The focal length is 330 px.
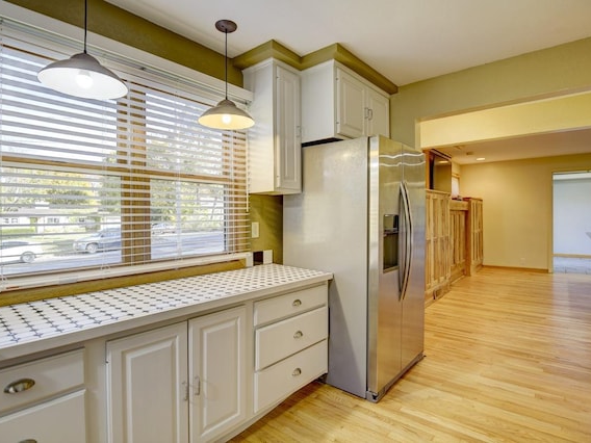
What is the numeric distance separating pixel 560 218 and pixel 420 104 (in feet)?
32.4

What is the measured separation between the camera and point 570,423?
6.97 ft

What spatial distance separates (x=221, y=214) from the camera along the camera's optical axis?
2.45 meters

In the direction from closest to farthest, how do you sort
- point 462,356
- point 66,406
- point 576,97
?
point 66,406 < point 462,356 < point 576,97

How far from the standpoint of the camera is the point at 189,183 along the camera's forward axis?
7.52ft

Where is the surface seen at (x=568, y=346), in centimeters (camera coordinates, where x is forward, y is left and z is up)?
(333, -267, -123)

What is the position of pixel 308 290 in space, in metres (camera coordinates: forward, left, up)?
(2.33, -0.09, -0.49)

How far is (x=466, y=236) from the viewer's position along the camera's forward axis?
7.12 metres

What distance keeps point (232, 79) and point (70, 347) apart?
6.98 feet

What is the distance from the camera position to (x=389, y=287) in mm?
2454

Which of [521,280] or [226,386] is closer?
[226,386]

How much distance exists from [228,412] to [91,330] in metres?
0.93

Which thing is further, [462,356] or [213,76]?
[462,356]

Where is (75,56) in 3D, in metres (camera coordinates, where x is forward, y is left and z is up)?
(1.26, 0.86, 0.64)

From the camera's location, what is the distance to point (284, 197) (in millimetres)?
2854

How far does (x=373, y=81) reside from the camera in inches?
117

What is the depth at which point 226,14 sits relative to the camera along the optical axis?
6.66 ft

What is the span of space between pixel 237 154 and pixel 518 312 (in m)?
4.25

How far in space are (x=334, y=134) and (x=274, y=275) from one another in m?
1.15

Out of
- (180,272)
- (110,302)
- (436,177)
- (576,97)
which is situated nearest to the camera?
(110,302)

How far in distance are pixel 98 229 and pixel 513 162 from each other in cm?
865

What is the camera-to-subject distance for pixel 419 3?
1.99 metres

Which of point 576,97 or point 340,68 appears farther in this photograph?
point 576,97
